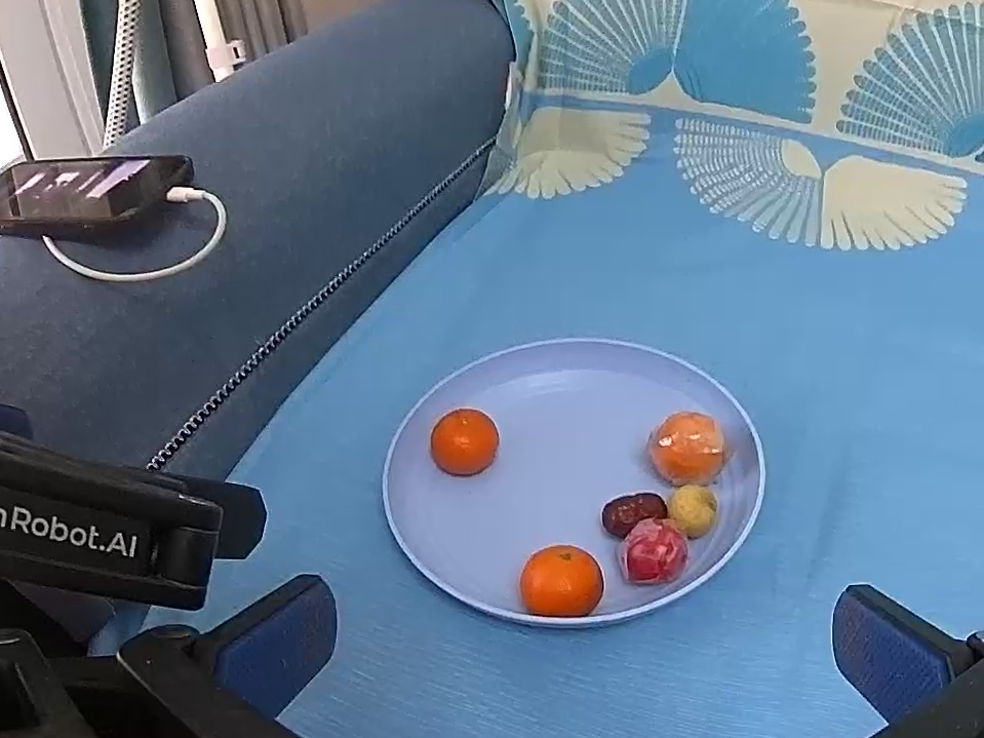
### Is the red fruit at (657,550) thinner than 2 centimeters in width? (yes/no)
No.

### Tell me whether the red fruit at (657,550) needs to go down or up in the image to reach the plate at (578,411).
up

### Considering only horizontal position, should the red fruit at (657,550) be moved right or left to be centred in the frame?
left

